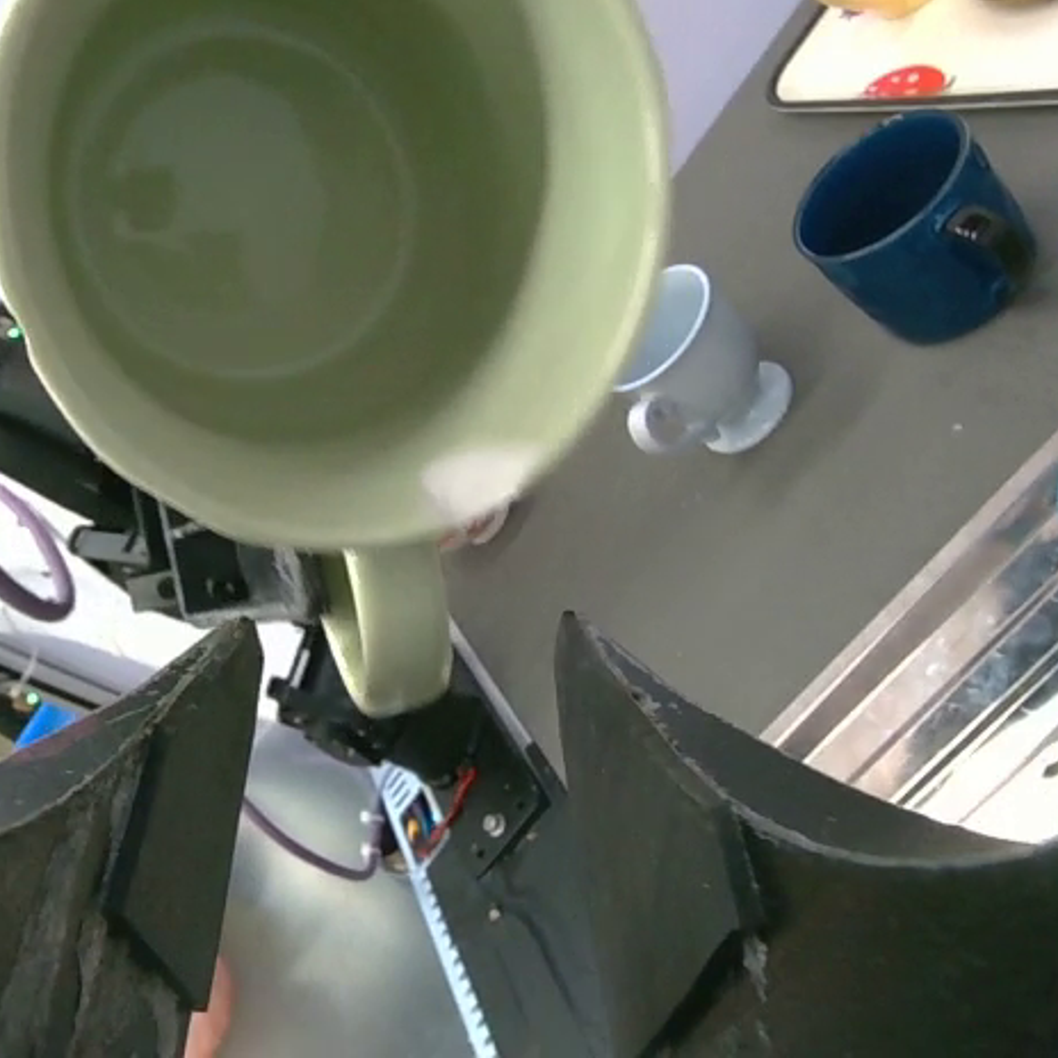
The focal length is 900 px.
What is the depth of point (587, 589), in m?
0.60
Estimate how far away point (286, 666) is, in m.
0.54
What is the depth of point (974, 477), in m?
0.42
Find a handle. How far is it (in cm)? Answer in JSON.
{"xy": [386, 625], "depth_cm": 13.9}
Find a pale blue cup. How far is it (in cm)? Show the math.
Pixel: (698, 370)
Edges: (628, 425), (746, 328)
Apparent size = sqrt((746 - 628)^2 + (425 - 328)^2) = 153 px
Actual size ≈ 8.8 cm
Distance from the camera = focal length * actual size / apparent size = 900 * 8.8 / 153 = 51.8 cm
